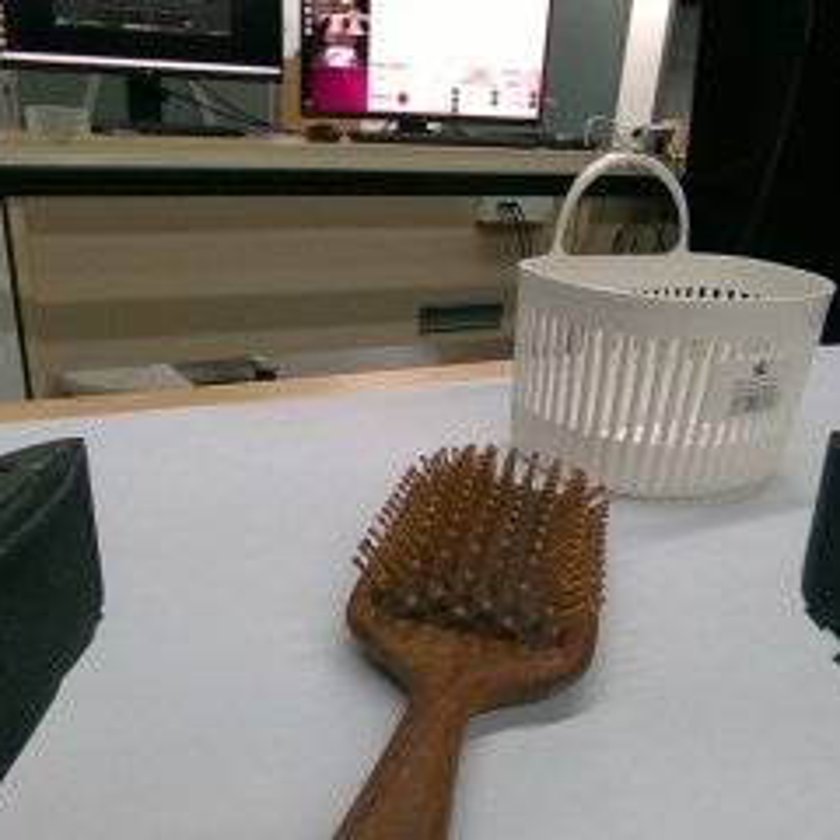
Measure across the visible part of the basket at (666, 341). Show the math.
Actual span ≈ 14.9 cm
Edge pixels: (518, 270), (795, 404)
Apparent span = √((795 - 518)² + (404 - 270)²) = 308 px
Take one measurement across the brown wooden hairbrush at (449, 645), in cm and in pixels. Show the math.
Actual span ≈ 7.2 cm
Edge pixels: (359, 639), (590, 655)
Apparent span = √((590 - 359)² + (655 - 639)²) = 232 px
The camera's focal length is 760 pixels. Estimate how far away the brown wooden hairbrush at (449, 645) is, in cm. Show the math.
Depth = focal length · actual span / apparent span = 760 · 7.2 / 232 = 23.6 cm
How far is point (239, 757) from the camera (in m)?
0.21
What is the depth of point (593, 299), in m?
0.34
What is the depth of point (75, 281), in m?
1.38
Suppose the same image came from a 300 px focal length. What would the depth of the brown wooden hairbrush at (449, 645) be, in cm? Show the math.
Depth = focal length · actual span / apparent span = 300 · 7.2 / 232 = 9.3 cm
